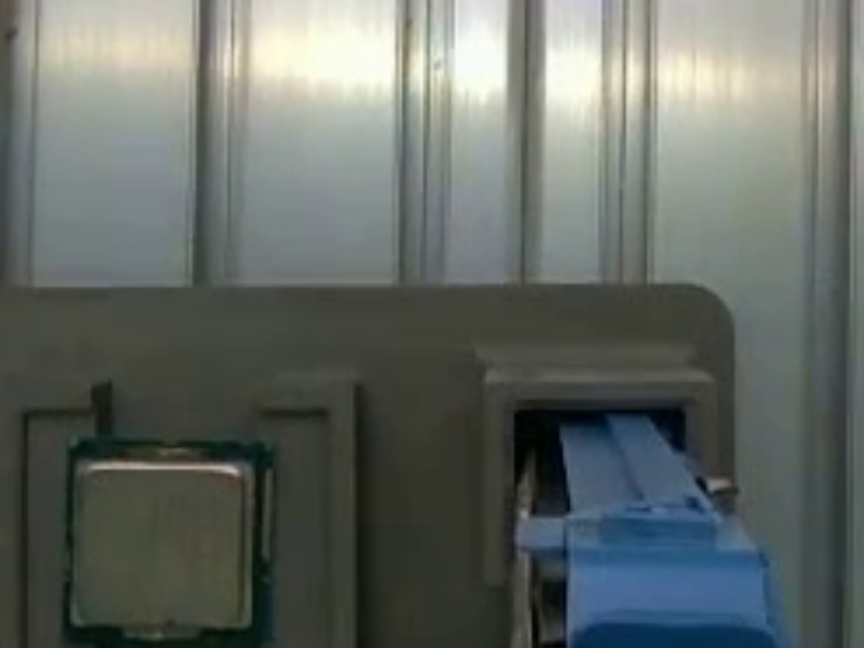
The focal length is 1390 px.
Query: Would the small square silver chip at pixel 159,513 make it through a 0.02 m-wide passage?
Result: no
